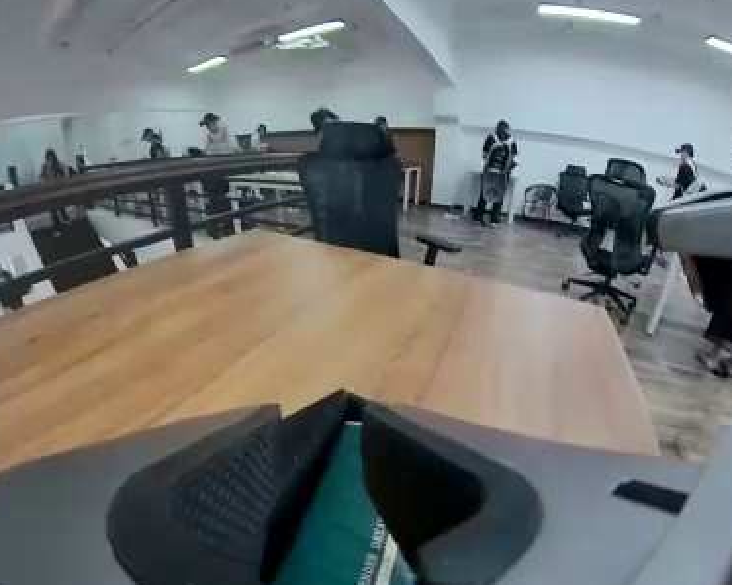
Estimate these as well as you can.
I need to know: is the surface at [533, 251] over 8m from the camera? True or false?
false
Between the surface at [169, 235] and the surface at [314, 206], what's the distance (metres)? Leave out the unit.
0.62
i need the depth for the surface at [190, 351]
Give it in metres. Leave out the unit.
0.37
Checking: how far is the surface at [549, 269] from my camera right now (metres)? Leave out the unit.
2.89
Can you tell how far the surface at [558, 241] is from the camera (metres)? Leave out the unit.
3.73
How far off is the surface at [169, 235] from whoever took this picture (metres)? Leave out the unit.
0.87
